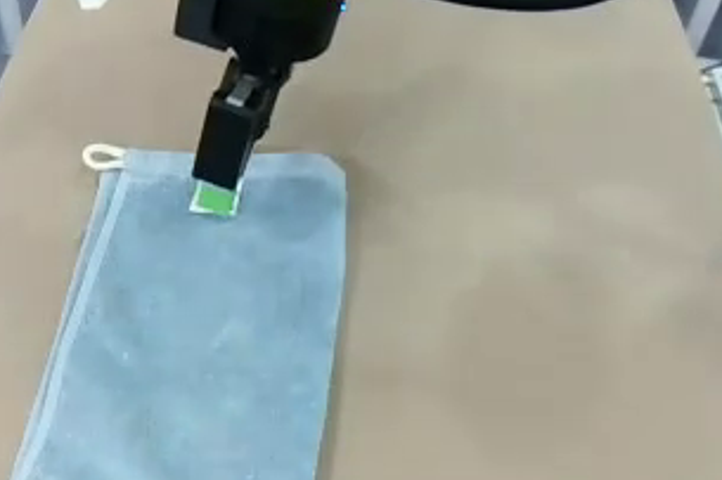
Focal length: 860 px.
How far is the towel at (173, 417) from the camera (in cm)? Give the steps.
True size: about 16.7 cm
Edge pixels: (39, 395), (319, 442)
Size in pixels = sqrt((319 - 39)^2 + (442 - 395)^2) = 284 px
Distance = focal length * true size / size in pixels = 860 * 16.7 / 284 = 50.6 cm
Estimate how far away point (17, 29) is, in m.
1.290
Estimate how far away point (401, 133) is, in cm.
63.2
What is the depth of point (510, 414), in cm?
50.1
